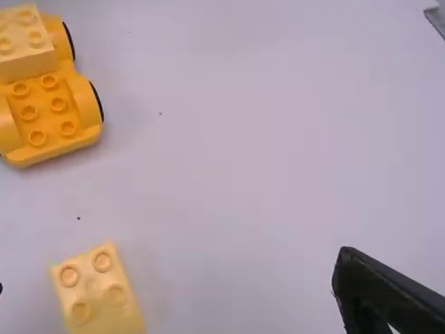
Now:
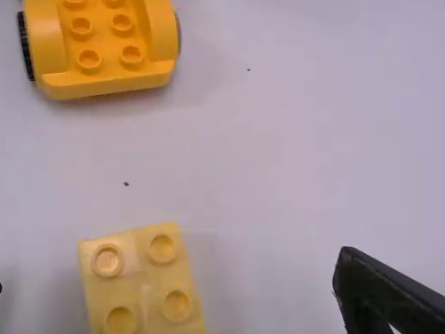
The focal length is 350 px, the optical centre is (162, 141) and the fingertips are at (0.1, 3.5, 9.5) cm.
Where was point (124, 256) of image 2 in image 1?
[79, 270]
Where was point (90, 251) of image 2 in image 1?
[56, 271]
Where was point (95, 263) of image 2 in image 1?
[61, 277]
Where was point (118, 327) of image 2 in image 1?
[79, 315]
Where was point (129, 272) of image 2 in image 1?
[83, 279]
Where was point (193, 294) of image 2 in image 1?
[125, 286]
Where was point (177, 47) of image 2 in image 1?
[100, 115]
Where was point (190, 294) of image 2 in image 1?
[123, 287]
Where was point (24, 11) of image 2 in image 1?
out of view
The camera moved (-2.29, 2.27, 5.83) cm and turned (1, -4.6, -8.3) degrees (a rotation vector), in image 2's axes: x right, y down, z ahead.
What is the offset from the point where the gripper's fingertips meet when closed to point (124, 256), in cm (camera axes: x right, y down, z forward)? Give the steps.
Same point in image 1: (79, 270)
Lens distortion: small
Corrected for the turn = (79, 270) rotated by (-1, 4.6, 8.3) degrees = (90, 263)
Disparity in x = 90 - 124 = -34 px
Pixels from centre = 90 - 162 = -72 px
Depth = (focal length · move right - pixels from centre · move ahead) / disparity = (350 · (-2.29) - (-72) · 5.83) / (-34) = (-801.5 - (-419.76)) / (-34) = -381.74 / (-34) = 11.2 cm
Right of the camera = (x - centre x) · depth / focal length = (124 - 162) · 11.2 / 350 = -1.2 cm
Down from the camera = (y - centre y) · depth / focal length = (256 - 141) · 11.2 / 350 = 3.7 cm
From the fingertips = (right, down, depth) - fingertips = (-1.2, 3.7, 11.2) - (0.1, 3.5, 9.5) = (-1.3, 0.2, 1.7) cm
Would closing now pinch that exact spot? maybe
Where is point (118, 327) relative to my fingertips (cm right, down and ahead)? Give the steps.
Same point in image 1: (79, 315)
Lens distortion: small
Corrected for the turn = (79, 315) rotated by (-1, 4.6, 8.3) degrees = (83, 308)
Disparity in x = 83 - 118 = -35 px
Pixels from centre = 83 - 162 = -79 px
Depth = (focal length · move right - pixels from centre · move ahead) / disparity = (350 · (-2.29) - (-79) · 5.83) / (-35) = (-801.5 - (-460.57)) / (-35) = -340.93 / (-35) = 9.7 cm
Right of the camera = (x - centre x) · depth / focal length = (118 - 162) · 9.7 / 350 = -1.2 cm
Down from the camera = (y - centre y) · depth / focal length = (327 - 141) · 9.7 / 350 = 5.2 cm
From the fingertips = (right, down, depth) - fingertips = (-1.2, 5.2, 9.7) - (0.1, 3.5, 9.5) = (-1.3, 1.7, 0.2) cm
Would closing now pinch that exact spot? maybe
